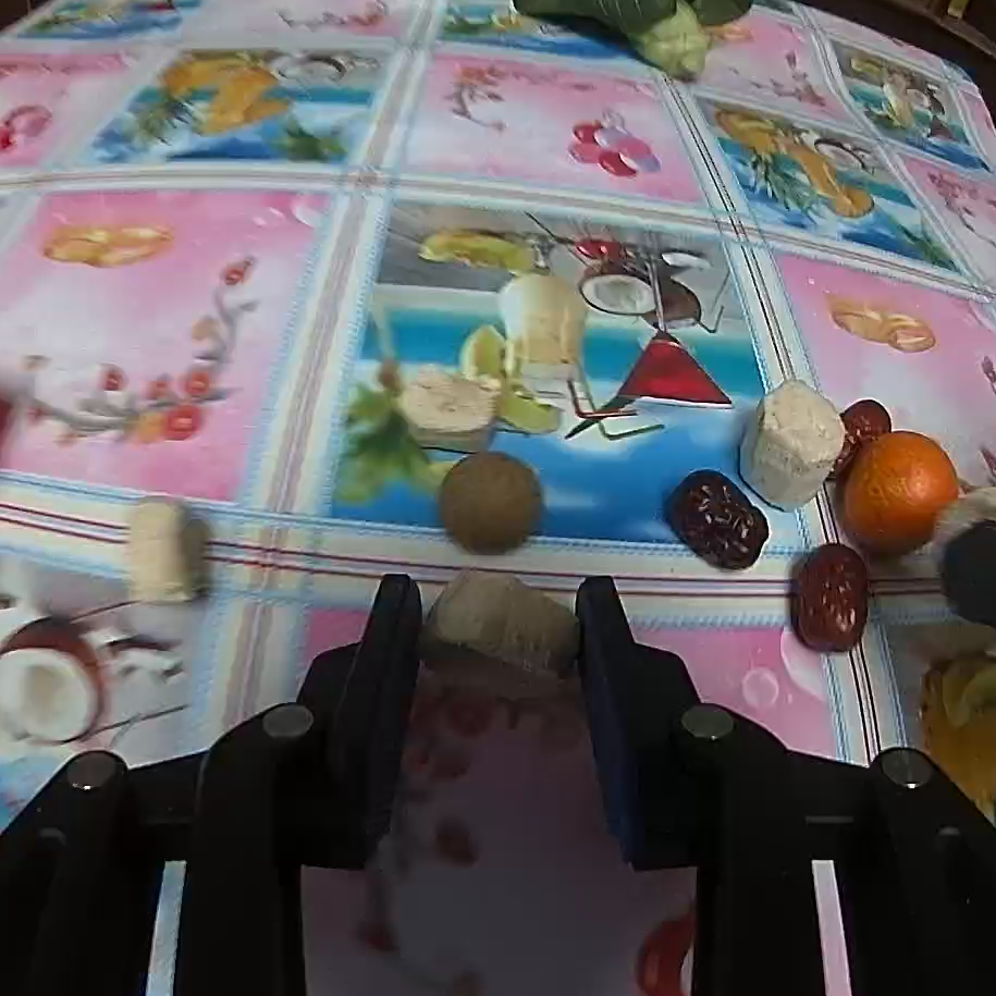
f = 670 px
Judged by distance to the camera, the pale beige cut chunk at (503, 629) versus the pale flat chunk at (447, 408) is closer.
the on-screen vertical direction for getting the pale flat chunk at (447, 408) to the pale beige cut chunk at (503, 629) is down
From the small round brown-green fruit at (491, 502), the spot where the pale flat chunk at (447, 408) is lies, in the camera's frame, 11 mm to the left, 21 mm up and 13 mm forward.
